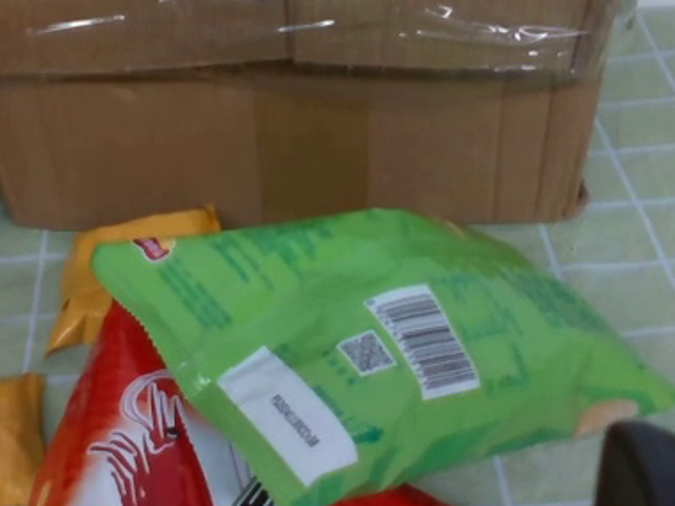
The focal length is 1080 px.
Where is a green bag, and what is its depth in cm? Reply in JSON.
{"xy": [374, 330], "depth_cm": 34.0}
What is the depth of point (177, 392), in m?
0.36
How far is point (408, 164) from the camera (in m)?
0.49
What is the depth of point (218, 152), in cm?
48.7
